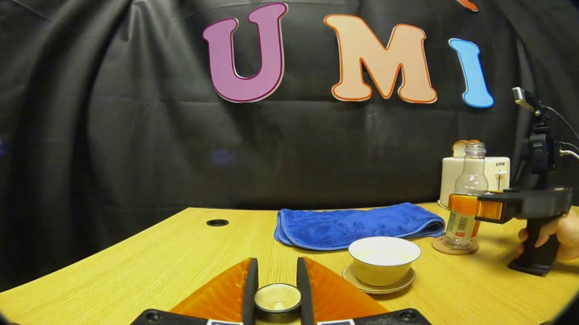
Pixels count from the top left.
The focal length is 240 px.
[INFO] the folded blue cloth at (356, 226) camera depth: 16.1in
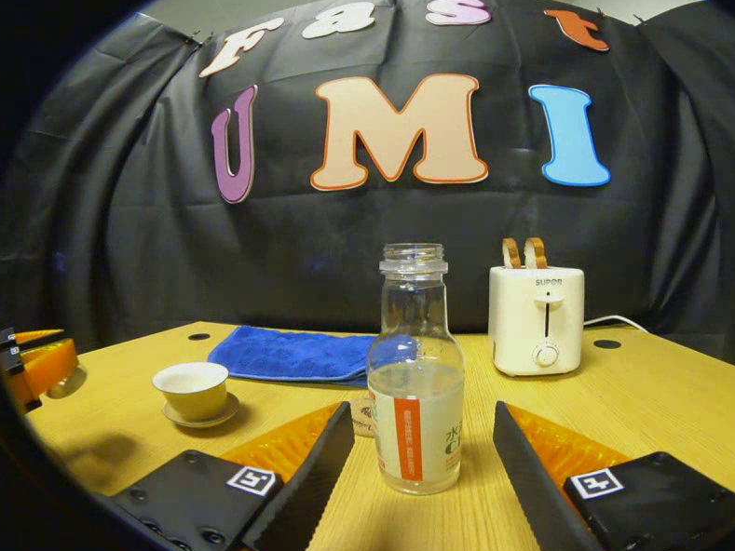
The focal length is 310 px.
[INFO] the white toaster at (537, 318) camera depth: 13.2in
